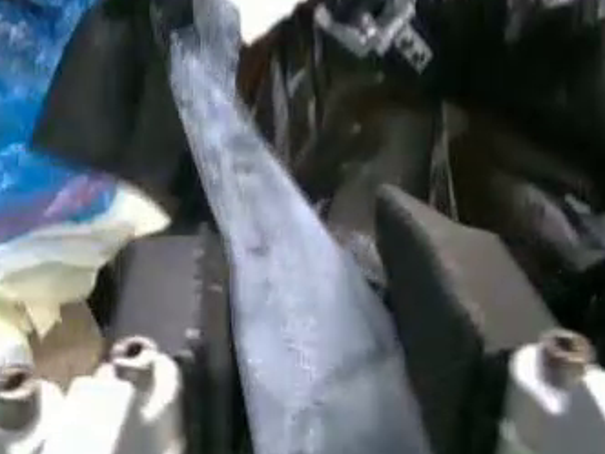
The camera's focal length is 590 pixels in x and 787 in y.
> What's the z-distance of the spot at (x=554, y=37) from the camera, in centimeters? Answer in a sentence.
The estimated depth of the spot at (x=554, y=37) from the camera is 29.2 cm.
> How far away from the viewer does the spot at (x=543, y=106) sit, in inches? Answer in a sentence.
The distance between the lens and the spot at (x=543, y=106) is 12.0 in.
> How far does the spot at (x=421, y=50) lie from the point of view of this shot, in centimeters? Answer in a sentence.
The distance from the camera to the spot at (x=421, y=50) is 30.1 cm.
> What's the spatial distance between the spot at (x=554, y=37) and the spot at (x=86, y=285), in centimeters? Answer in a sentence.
Measured point to point, the spot at (x=554, y=37) and the spot at (x=86, y=285) are 52.6 cm apart.
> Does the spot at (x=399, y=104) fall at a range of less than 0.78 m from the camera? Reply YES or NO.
YES
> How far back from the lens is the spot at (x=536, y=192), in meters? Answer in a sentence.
From the lens, the spot at (x=536, y=192) is about 0.310 m away.
